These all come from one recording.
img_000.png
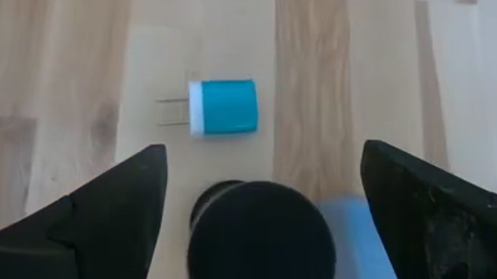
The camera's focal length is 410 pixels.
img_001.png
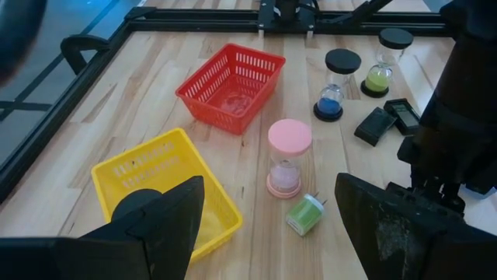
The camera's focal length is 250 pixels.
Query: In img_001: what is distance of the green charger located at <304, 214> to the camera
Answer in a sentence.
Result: The depth of the green charger located at <304, 214> is 10.8 in.
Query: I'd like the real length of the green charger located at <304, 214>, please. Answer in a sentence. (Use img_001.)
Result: The longest side of the green charger located at <304, 214> is approximately 1.6 in.
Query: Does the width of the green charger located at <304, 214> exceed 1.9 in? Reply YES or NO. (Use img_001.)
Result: NO.
